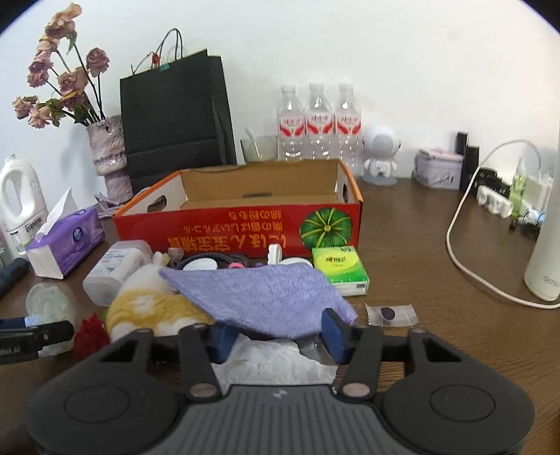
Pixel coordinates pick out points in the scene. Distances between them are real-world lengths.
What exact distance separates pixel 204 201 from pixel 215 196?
0.025m

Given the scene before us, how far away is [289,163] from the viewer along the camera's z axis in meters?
0.456

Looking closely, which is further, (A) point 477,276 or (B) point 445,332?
(A) point 477,276

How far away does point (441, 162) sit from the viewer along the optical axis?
47.6 centimetres

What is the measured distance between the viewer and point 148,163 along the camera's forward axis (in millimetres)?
521

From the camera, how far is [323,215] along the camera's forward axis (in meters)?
0.272

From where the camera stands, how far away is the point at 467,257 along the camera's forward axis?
0.278 m

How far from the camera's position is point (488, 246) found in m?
0.293

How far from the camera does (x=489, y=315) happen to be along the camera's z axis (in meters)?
0.194

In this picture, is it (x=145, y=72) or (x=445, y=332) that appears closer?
(x=445, y=332)

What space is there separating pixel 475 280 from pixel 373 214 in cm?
20.2

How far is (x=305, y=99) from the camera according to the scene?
51.2cm

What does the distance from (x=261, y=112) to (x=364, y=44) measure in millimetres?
298

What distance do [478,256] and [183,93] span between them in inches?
23.57

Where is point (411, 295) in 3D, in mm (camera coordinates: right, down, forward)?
(131, 44, 237)

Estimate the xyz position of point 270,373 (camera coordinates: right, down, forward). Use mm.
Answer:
(-7, 77, 152)

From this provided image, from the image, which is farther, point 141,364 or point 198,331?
point 198,331
